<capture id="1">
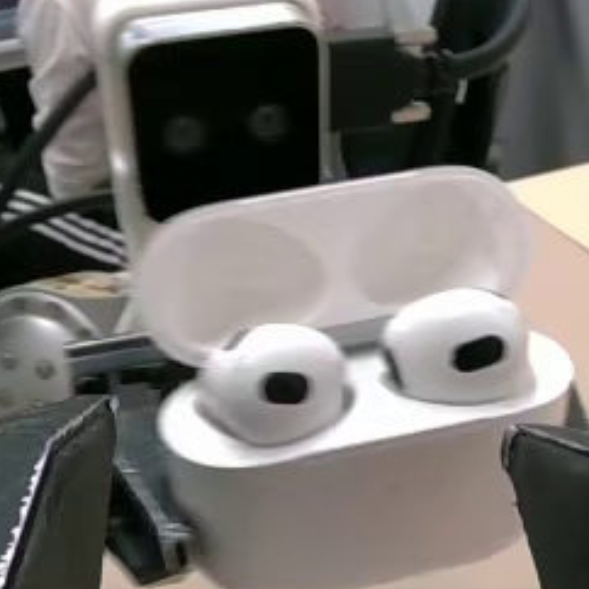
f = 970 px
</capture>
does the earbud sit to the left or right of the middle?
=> right
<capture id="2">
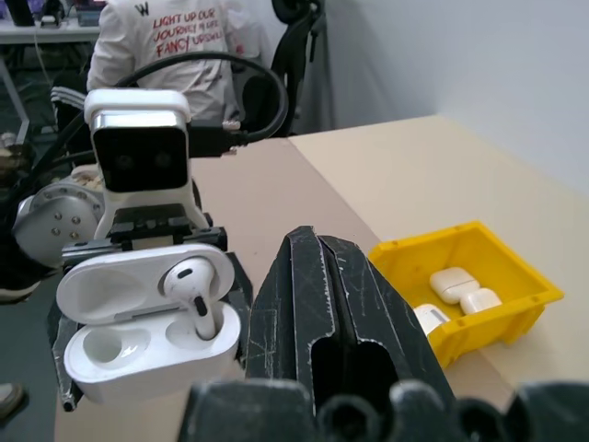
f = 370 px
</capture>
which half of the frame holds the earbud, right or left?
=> left
